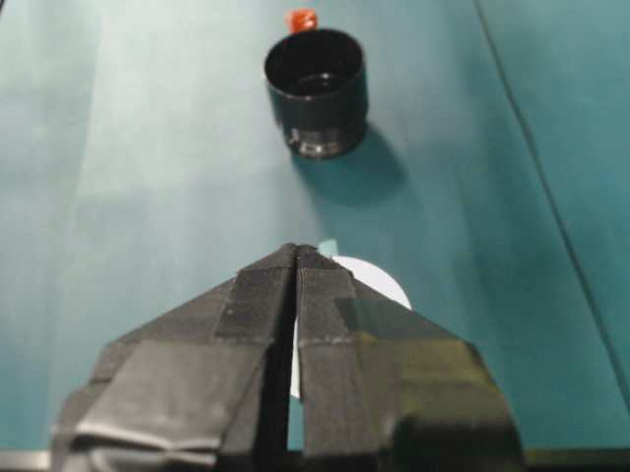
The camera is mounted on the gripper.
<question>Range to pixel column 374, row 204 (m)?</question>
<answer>Estimated at 0.432 meters.</answer>
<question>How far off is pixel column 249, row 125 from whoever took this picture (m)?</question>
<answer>0.491 meters or so.</answer>
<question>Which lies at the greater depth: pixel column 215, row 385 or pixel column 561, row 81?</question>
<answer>The more distant is pixel column 561, row 81.</answer>
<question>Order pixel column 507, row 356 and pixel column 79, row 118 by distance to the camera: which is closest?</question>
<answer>It's pixel column 507, row 356.</answer>
